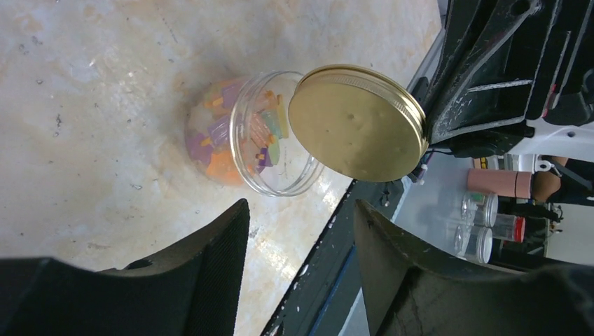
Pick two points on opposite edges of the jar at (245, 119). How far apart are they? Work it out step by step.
Real span ~ 8.1 cm
Edges: (236, 78), (263, 194)
Apparent span = sqrt((263 - 236)**2 + (194 - 78)**2) = 119 px
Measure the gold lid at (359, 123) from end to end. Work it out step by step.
Real span ~ 7.6 cm
Edges: (295, 91), (422, 154)
Apparent span = sqrt((422 - 295)**2 + (154 - 91)**2) = 142 px
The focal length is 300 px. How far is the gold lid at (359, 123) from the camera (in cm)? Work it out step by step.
Distance = focal length * real span / apparent span = 300 * 7.6 / 142 = 16.1 cm
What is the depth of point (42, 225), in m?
0.153
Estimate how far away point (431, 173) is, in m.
0.584
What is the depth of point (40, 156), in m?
0.151
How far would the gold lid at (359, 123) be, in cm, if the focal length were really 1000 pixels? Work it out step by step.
Distance = focal length * real span / apparent span = 1000 * 7.6 / 142 = 53.5 cm
